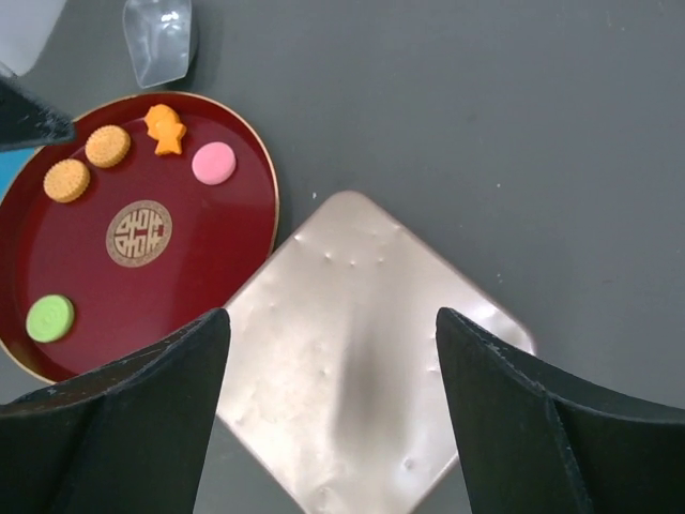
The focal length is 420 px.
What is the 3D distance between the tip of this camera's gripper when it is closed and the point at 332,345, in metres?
0.142

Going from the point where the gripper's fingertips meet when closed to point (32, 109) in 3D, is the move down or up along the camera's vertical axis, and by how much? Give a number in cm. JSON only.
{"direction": "up", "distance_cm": 10.0}

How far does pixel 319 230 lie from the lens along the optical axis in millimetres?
310

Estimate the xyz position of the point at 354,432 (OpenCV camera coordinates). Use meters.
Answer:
(0.008, 0.111, 0.270)

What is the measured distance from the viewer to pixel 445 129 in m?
0.402

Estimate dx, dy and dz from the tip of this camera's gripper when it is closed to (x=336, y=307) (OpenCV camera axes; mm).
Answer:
(0, 13, 143)

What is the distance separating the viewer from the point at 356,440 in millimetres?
269

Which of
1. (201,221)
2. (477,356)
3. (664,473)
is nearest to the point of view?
(664,473)

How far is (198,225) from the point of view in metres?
0.404

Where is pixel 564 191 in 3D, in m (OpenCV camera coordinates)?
(0.195, -0.061, 0.365)

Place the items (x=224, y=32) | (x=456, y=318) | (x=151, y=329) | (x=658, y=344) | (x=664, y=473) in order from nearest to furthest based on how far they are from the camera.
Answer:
1. (x=664, y=473)
2. (x=456, y=318)
3. (x=658, y=344)
4. (x=151, y=329)
5. (x=224, y=32)

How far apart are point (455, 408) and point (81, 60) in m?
0.597

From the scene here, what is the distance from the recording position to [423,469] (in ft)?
0.846

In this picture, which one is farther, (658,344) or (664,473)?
(658,344)

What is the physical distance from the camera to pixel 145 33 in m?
0.501

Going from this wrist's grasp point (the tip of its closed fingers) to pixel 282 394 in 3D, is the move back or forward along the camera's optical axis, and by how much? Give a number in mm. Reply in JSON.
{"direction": "forward", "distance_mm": 133}

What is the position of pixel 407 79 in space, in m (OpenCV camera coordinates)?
(0.066, -0.185, 0.427)

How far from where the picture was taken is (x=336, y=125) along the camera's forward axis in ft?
1.382

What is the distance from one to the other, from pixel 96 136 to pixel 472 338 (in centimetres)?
47.4

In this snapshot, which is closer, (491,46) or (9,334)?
(9,334)

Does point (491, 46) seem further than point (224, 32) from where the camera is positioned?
No

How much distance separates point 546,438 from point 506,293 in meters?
0.290

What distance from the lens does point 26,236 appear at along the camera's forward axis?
1.407ft

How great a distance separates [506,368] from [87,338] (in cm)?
40.2

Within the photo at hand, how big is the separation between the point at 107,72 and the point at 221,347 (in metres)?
0.501

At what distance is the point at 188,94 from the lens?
1.407 ft

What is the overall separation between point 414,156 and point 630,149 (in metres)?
0.190
